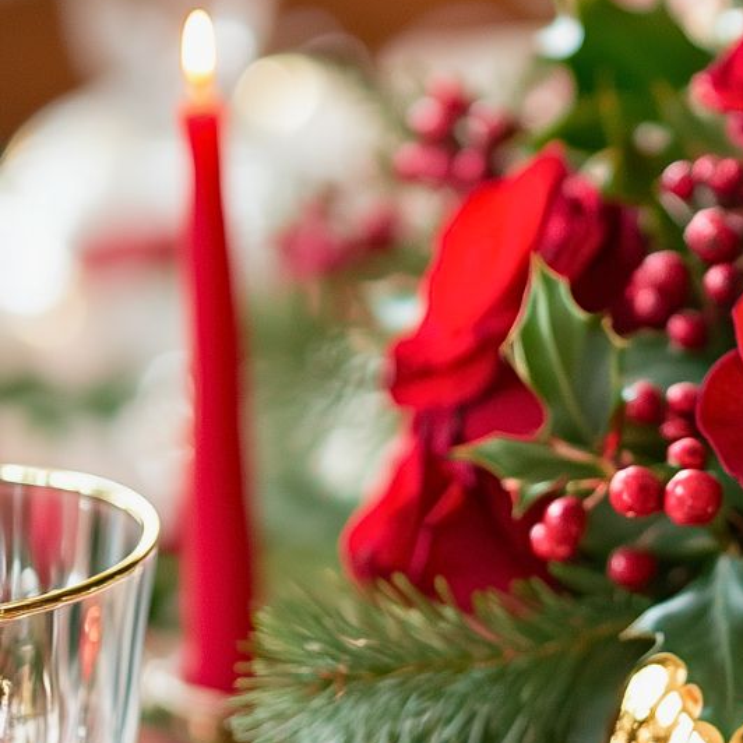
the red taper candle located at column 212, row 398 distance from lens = 0.98 m
